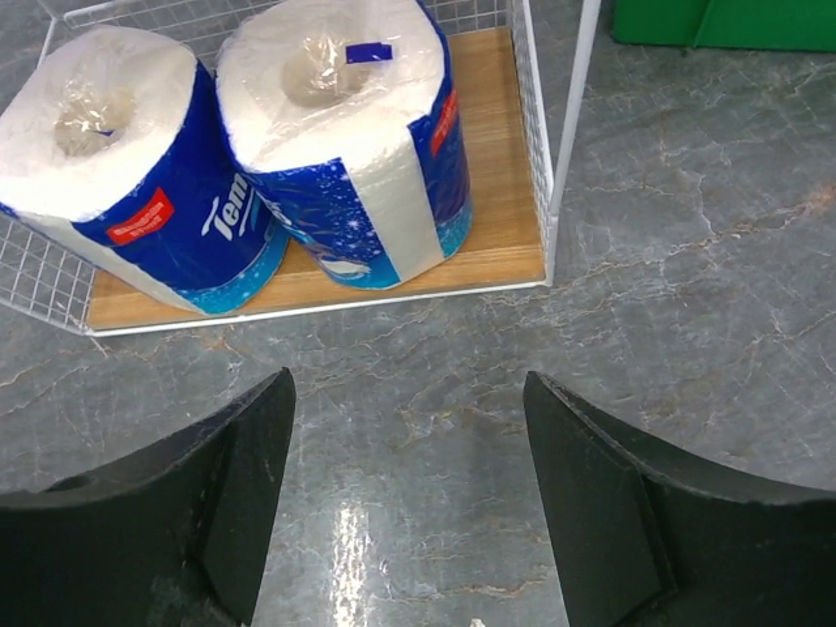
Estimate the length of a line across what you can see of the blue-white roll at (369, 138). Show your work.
Physical span ≈ 9.5 cm
Edge pixels: (236, 160), (460, 124)
Apparent span = √((460 − 236)² + (160 − 124)²) = 227 px
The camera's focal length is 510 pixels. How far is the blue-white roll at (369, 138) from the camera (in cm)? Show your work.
Depth = focal length × physical span ÷ apparent span = 510 × 9.5 ÷ 227 = 21.3 cm
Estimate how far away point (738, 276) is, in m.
0.274
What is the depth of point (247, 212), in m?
0.266
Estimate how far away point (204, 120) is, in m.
0.223
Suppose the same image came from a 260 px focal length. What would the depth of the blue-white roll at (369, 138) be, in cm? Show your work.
Depth = focal length × physical span ÷ apparent span = 260 × 9.5 ÷ 227 = 10.9 cm
